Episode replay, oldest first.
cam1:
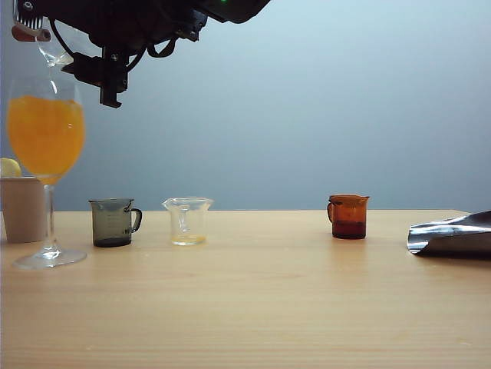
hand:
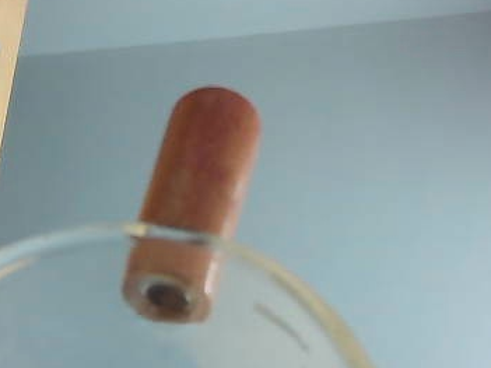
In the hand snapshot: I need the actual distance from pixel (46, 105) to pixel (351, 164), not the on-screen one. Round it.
Straight line: 4 feet.
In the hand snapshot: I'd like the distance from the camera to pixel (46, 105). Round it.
8 feet.
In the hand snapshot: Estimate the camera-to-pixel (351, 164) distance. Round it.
The camera is 7 feet from pixel (351, 164).
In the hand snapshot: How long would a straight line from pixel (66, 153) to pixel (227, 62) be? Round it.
2 feet or so.
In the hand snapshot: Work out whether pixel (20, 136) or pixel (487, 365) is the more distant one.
Pixel (20, 136) is the more distant one.
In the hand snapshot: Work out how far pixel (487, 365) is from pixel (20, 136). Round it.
It's about 5 feet.
